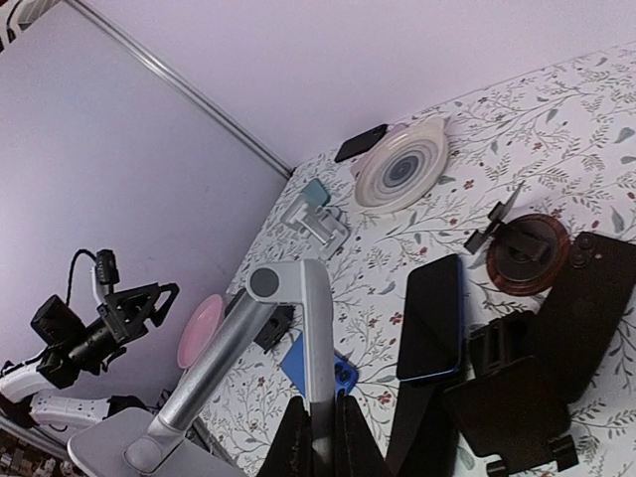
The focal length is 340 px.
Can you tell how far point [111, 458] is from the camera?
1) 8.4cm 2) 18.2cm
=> 1) 8.4cm
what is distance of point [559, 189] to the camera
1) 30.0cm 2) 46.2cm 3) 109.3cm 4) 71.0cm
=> 1) 30.0cm
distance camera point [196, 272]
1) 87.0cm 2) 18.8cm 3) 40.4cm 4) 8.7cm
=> 1) 87.0cm
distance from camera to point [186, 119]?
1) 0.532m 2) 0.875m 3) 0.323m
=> 2) 0.875m
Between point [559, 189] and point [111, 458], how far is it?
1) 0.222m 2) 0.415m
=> 2) 0.415m
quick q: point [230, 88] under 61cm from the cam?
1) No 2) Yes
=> 1) No
